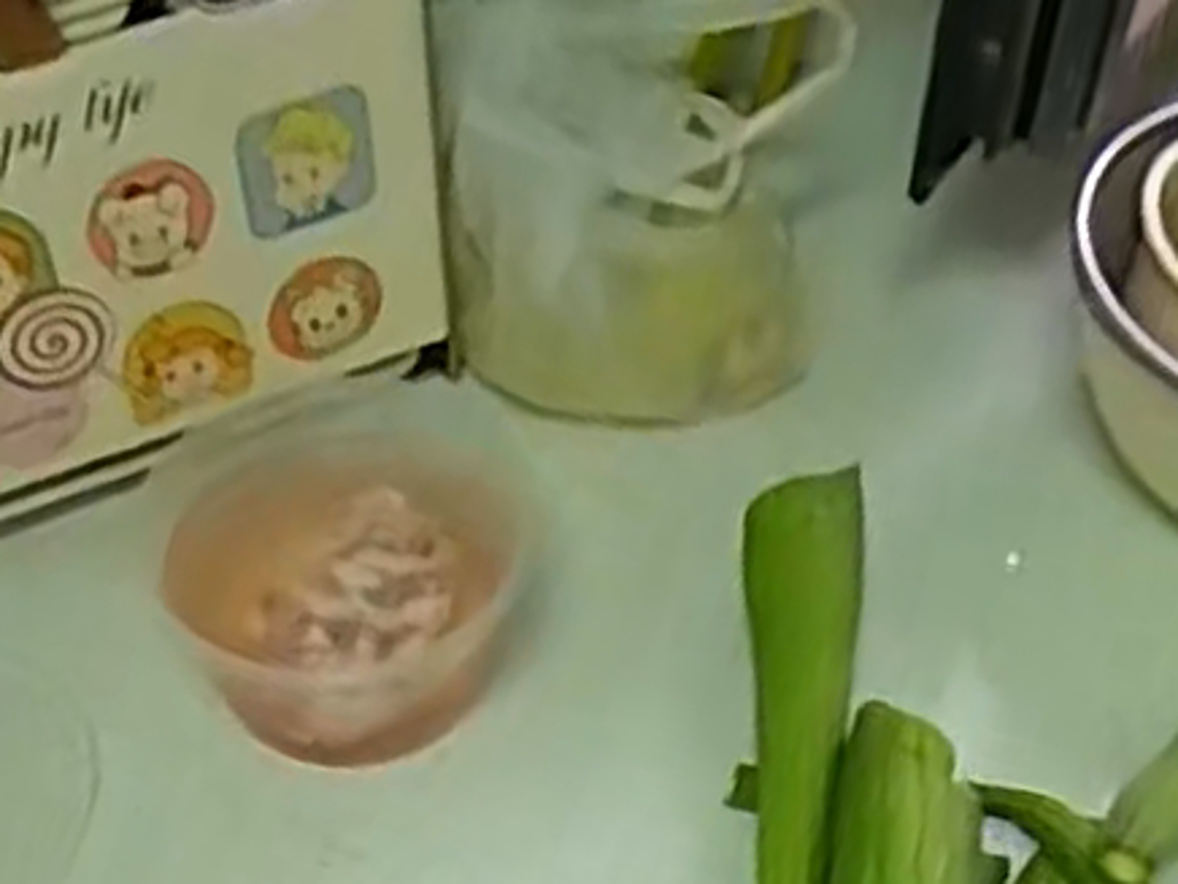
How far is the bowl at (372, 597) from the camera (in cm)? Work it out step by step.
Edge pixels: (158, 557), (536, 554)
Real size ≈ 17.2 cm
Apparent size = sqrt((536 - 158)^2 + (557 - 554)^2) = 378 px
Focal length ≈ 1750 px
Depth = focal length * real size / apparent size = 1750 * 17.2 / 378 = 79.6 cm
